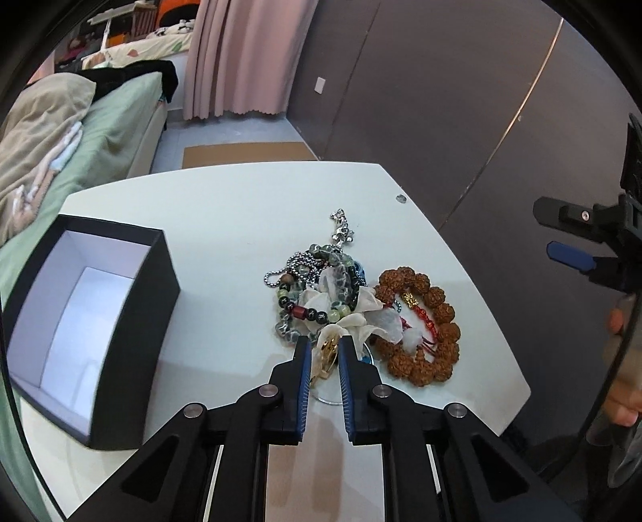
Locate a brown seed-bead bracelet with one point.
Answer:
(441,313)

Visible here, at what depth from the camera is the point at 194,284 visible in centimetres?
16.1

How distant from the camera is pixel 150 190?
0.656 feet

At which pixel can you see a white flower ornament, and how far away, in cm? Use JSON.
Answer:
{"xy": [353, 325], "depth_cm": 14.3}

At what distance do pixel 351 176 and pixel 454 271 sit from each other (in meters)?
0.17

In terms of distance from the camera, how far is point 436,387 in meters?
0.16

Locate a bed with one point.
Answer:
(120, 121)

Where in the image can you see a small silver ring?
(399, 197)

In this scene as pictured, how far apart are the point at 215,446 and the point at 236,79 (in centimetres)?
167.3

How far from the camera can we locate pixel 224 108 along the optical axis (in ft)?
3.93

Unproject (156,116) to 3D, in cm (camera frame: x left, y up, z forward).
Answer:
(72.3, 70.8, 71.3)

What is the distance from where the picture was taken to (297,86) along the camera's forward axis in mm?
1241

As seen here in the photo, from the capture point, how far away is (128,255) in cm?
12.4

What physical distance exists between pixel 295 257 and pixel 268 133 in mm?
1412

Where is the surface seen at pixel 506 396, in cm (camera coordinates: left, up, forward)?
(-17.0, -10.8, 16.1)

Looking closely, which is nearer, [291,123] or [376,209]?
[376,209]

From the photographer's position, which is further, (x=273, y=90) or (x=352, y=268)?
(x=273, y=90)

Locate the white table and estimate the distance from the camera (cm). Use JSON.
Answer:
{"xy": [224, 224], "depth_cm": 19.9}

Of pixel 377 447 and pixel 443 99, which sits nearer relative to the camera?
pixel 377 447

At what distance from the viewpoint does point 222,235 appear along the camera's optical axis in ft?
0.63

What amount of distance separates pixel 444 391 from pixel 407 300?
8.2 cm

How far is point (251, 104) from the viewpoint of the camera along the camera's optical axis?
1.26m

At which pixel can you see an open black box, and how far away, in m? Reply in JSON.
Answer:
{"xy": [137, 341], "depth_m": 0.095}
